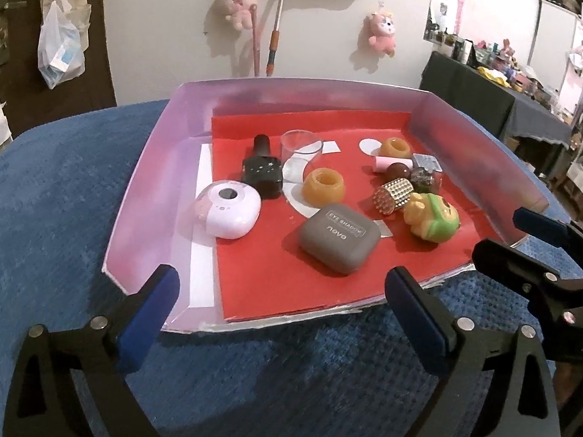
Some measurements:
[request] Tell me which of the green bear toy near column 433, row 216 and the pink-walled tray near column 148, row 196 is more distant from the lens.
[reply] The green bear toy.
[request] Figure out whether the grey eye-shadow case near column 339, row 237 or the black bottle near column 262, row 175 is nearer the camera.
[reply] The grey eye-shadow case.
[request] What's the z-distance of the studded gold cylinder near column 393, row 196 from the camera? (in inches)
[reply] About 7.7 inches.
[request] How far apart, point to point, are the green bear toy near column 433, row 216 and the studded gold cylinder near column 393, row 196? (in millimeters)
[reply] About 39 millimeters.
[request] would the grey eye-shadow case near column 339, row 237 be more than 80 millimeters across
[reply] No.
